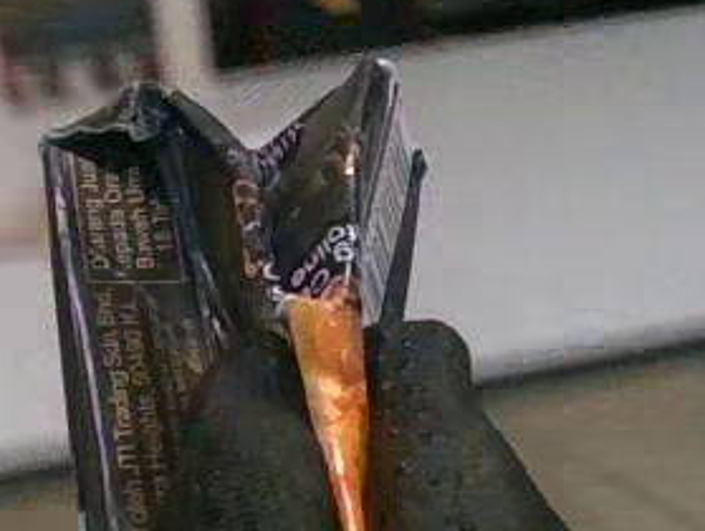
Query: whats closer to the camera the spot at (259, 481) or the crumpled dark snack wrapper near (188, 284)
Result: spot at (259, 481)
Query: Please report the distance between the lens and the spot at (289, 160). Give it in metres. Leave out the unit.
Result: 0.120
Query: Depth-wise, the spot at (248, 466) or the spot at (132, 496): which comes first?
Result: spot at (248, 466)
